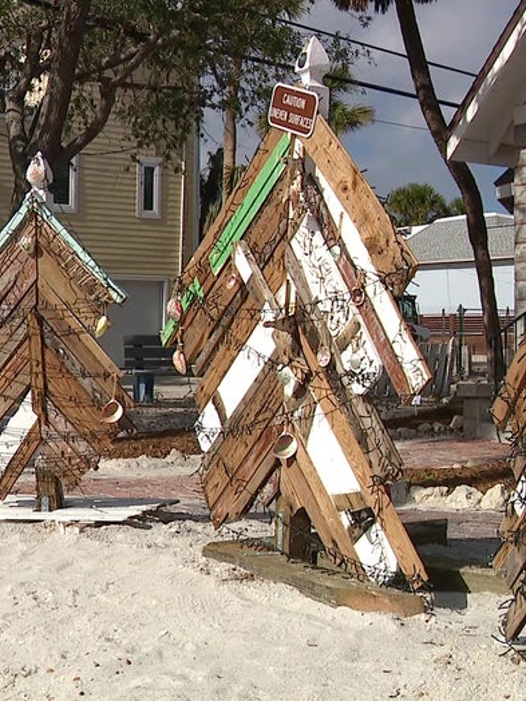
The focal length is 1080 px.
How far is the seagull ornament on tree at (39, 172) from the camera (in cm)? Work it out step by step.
Edges: (39, 151), (39, 191)
Real size ~ 25.0 cm
Size in pixels = 191 - 151 = 40 px
Depth = focal length * real size / size in pixels = 1080 * 25.0 / 40 = 675.0 cm
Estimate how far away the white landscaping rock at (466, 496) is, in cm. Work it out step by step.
Edges: (446, 497), (482, 497)
Real size ~ 28.5 cm
Size in pixels = 482 - 446 = 36 px
Depth = focal length * real size / size in pixels = 1080 * 28.5 / 36 = 855.0 cm
